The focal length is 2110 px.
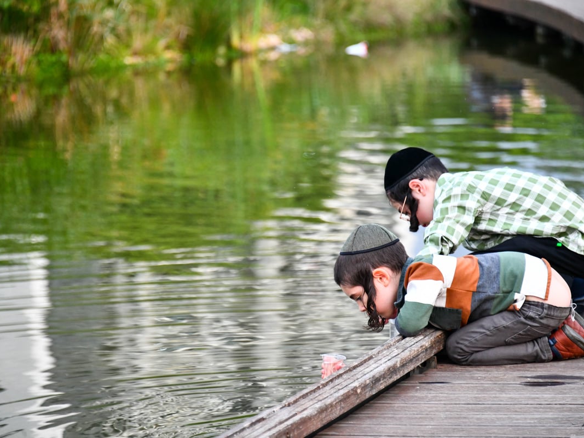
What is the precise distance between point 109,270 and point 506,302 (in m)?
4.74

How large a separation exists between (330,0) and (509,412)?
41405 millimetres

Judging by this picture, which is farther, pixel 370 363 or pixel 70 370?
pixel 70 370

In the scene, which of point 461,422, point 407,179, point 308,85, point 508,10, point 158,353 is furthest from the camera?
point 508,10

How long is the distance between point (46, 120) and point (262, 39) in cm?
1995

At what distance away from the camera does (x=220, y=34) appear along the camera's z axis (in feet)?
127

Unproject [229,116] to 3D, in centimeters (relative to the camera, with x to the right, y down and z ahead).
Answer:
(-71, -115, 2361)

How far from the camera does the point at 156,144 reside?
782 inches

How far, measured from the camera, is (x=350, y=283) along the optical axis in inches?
269

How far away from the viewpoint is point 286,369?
320 inches

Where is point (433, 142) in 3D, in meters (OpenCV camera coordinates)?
(1.32, -0.72, 19.60)

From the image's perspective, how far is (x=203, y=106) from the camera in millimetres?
25264

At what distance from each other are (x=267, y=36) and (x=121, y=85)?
1379 cm

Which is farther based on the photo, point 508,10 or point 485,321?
point 508,10

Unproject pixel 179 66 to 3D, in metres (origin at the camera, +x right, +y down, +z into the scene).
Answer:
(-1.92, -2.60, 35.84)

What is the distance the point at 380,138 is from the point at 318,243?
26.5 ft

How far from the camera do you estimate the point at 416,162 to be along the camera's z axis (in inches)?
288

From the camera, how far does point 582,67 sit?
3422 cm

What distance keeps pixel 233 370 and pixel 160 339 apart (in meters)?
0.91

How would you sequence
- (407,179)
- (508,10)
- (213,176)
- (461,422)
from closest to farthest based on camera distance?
(461,422), (407,179), (213,176), (508,10)

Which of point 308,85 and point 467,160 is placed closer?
point 467,160

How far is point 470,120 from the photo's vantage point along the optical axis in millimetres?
22518

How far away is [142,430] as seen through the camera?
700 centimetres
